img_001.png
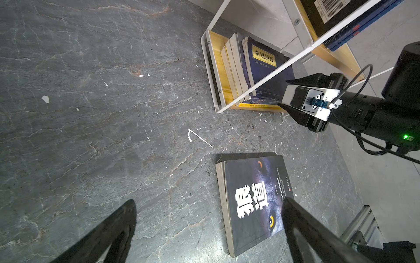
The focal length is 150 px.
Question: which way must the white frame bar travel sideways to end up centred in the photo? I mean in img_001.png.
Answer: left

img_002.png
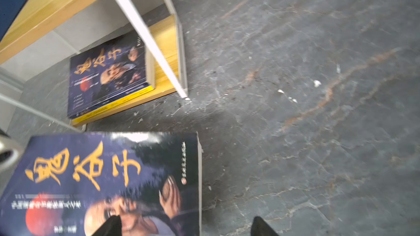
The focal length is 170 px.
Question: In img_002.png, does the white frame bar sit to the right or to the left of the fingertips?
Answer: left

